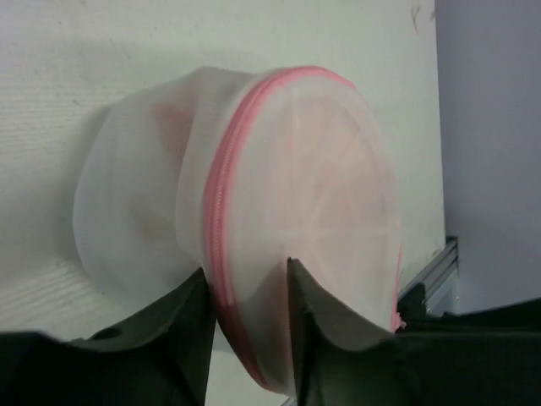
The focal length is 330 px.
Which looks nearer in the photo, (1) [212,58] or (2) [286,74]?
(2) [286,74]

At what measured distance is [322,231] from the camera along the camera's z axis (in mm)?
170

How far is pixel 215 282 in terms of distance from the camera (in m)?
0.116

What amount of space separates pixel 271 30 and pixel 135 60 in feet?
0.483

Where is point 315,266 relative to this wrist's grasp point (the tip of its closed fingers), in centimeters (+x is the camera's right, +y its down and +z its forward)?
(2.8, 0.6, 1.7)

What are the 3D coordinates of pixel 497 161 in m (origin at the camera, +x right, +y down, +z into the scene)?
(0.431, -0.087, 0.634)

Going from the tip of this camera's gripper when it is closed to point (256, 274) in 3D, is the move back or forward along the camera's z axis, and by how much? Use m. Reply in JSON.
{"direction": "back", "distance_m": 0.021}

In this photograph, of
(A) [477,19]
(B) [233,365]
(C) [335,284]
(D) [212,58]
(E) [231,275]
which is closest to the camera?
(E) [231,275]

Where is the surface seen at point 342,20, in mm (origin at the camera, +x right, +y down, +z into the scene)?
(82, -227, 401)

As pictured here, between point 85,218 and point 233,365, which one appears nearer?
point 85,218

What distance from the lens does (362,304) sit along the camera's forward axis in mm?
194

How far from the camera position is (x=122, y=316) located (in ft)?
0.767

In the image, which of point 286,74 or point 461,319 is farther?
point 461,319

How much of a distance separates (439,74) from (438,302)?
0.458m

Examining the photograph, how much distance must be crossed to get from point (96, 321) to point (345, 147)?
199 mm

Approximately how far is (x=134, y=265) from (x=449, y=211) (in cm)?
68.8

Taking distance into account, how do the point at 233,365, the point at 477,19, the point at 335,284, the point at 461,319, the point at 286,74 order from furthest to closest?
the point at 477,19 → the point at 233,365 → the point at 461,319 → the point at 335,284 → the point at 286,74

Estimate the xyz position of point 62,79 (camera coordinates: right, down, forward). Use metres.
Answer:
(-0.132, -0.079, 0.202)

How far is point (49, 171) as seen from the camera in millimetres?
199

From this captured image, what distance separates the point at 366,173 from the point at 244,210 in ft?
0.333

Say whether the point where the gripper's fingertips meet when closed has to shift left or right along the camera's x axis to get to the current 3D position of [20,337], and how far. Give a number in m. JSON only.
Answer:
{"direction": "left", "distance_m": 0.018}

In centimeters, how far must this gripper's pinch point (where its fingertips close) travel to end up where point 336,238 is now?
5.2

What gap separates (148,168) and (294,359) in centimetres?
17.3

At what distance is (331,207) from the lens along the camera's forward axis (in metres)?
0.176

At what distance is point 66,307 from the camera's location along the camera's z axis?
209 millimetres

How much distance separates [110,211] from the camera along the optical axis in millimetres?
219

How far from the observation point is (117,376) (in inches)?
1.94
